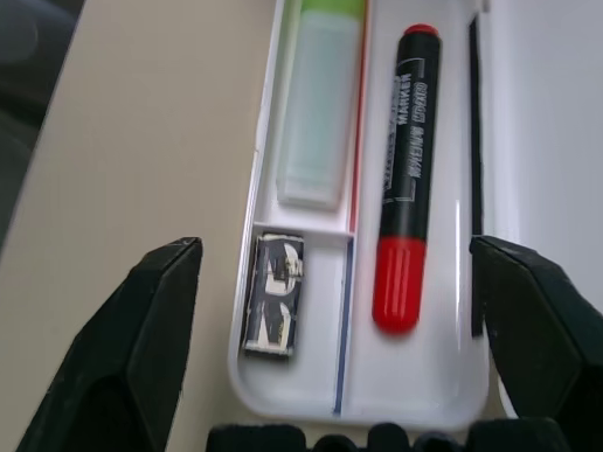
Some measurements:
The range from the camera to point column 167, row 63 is 186 mm.
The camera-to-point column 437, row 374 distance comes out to 163 mm.
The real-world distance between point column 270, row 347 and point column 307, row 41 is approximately 123 mm.
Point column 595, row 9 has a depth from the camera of 161 mm.
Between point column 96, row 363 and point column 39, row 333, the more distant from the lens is point column 39, row 333.
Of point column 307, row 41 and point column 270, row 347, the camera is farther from point column 307, row 41.
